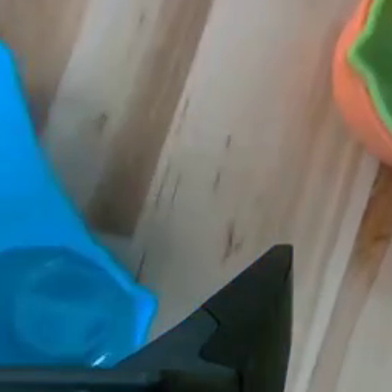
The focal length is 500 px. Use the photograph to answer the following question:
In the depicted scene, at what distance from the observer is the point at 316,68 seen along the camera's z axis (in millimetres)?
205

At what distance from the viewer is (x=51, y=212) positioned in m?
0.177

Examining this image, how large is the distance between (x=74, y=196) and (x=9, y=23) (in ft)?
0.228

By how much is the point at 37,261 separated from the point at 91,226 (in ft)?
0.103

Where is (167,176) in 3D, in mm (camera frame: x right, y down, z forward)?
(-11, -8, 208)

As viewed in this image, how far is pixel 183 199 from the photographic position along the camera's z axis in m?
0.209

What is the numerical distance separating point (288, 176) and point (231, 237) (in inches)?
1.37

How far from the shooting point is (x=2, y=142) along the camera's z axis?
0.589ft

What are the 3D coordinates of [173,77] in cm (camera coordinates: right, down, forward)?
(-0.8, -4.8, 20.6)

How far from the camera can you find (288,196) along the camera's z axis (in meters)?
0.208

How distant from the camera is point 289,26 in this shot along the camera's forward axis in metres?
0.204

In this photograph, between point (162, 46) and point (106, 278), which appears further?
point (162, 46)

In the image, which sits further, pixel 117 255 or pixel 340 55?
pixel 117 255

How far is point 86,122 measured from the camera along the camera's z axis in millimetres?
208

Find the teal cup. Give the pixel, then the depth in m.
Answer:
(16, 263), 0.181 m

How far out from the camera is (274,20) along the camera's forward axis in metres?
0.204

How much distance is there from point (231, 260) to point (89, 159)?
0.069m
